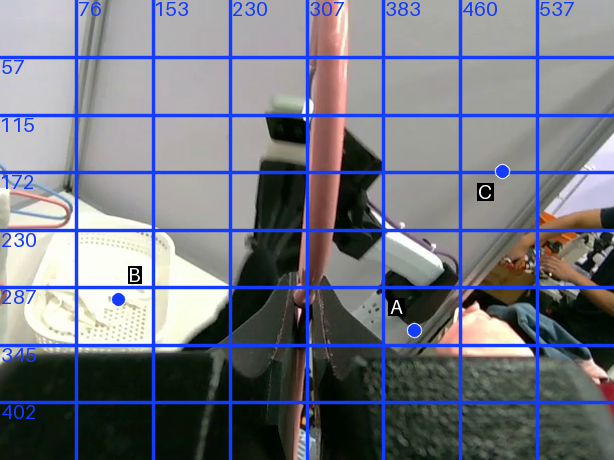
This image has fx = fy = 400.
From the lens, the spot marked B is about 83.8 cm away.
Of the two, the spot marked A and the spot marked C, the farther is the spot marked A.
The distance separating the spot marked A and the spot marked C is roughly 45.8 cm.
